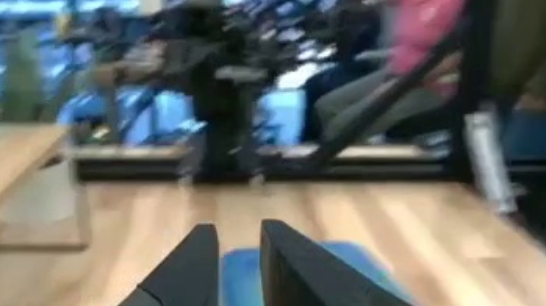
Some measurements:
[request] How far back from the lens is pixel (265,50)? Roughly is fine. Write numbers in words.
[reply] six hundred five millimetres
[request] Depth ordering question: pixel (63,202) in front of pixel (438,46) relative to the camera?
[reply] yep
[request] Which sits further from the lens, pixel (202,294) or pixel (334,194)?
[reply] pixel (334,194)
[request] Please report the distance between the lens and pixel (481,152). Roughly is fine. Write numbers in words.
[reply] seven hundred sixty-eight millimetres
[request] Distance from pixel (63,202) to pixel (334,194)? Roughly is fine. Write numbers in words.
[reply] three hundred seventy-nine millimetres
[request] What's the as-the-crow-flies distance from pixel (265,50) to pixel (481,152)? Roughly is fine. Write numbers in words.
[reply] three hundred sixty-one millimetres
[request] Pixel (529,181): more than 300 millimetres from the lens or not?
[reply] yep
